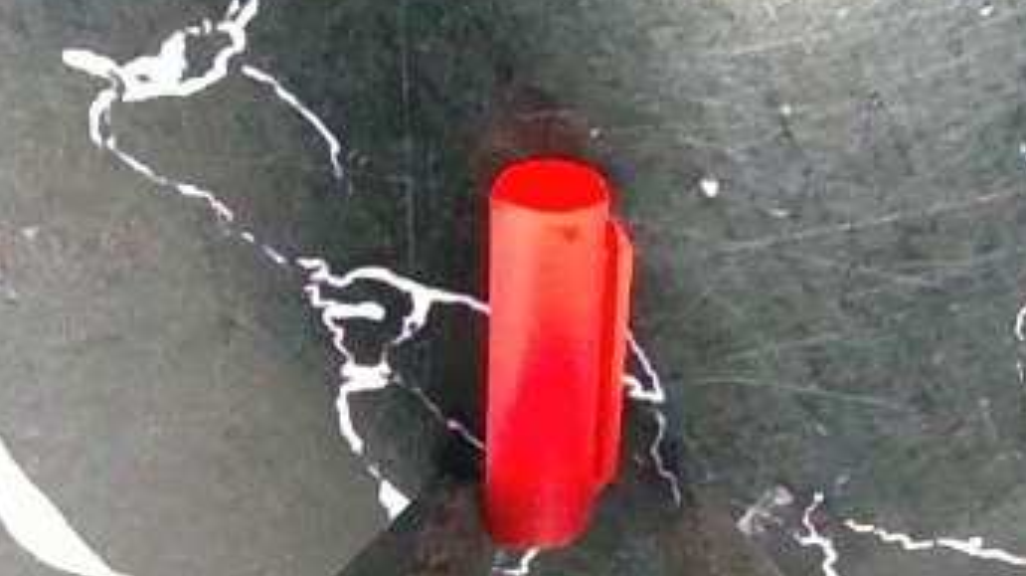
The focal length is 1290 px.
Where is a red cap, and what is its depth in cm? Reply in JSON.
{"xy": [556, 344], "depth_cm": 12.5}
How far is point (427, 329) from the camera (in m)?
0.134
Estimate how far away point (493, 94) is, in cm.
11.9
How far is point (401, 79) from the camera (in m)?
0.118
